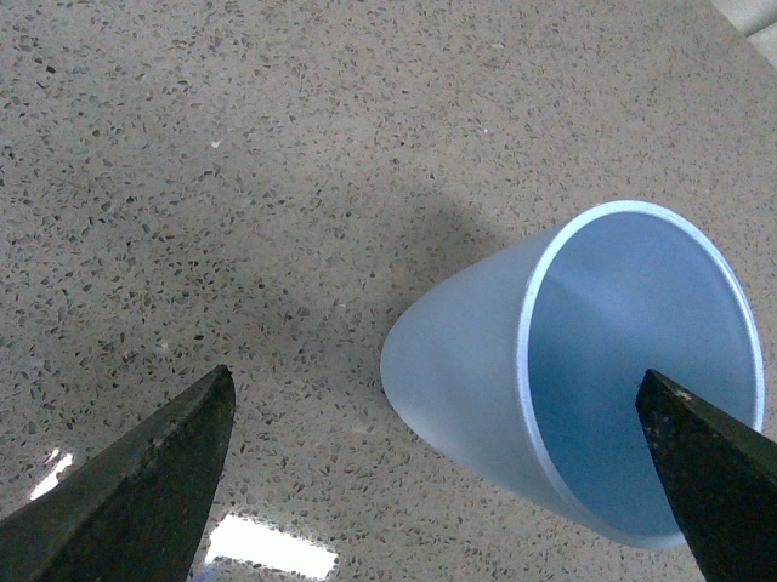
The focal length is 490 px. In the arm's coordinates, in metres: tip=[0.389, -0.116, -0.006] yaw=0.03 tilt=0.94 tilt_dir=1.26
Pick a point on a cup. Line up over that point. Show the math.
Cup: pixel (514, 366)
Going straight down, the gripper lands at: (309, 418)
Offset right in the picture ~ 0.009 m
Offset up in the picture ~ 0.003 m
Picture right, in the arm's axes = (cos(yaw), sin(yaw)) = (cos(0.03), sin(0.03)) = (1.000, 0.030)
Picture up, in the arm's axes = (-sin(yaw), cos(yaw)) = (-0.030, 1.000)
Move = offset right * picture right + offset up * picture up = 0.009 * (1.000, 0.030) + 0.003 * (-0.030, 1.000) = (0.009, 0.003) m
New position = tip + move = (0.389, -0.116) + (0.009, 0.003) = (0.398, -0.113) m
Length of the move = sqrt(0.009**2 + 0.003**2) = 0.009 m
Lined up before the move (within 0.02 m)? 0.009 < 0.02, so yes
